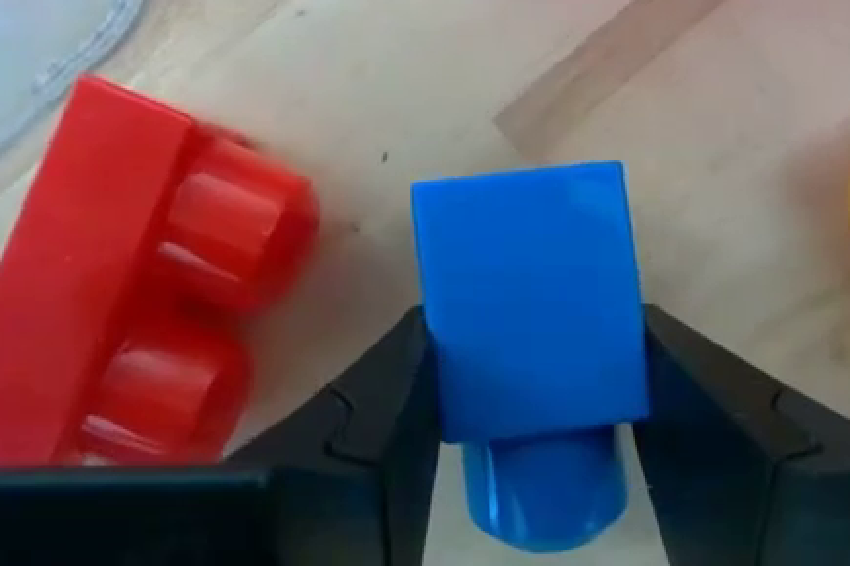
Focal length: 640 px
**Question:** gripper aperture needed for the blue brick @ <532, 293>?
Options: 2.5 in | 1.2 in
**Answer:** 1.2 in

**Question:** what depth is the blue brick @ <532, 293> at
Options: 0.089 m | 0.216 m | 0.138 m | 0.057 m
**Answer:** 0.089 m

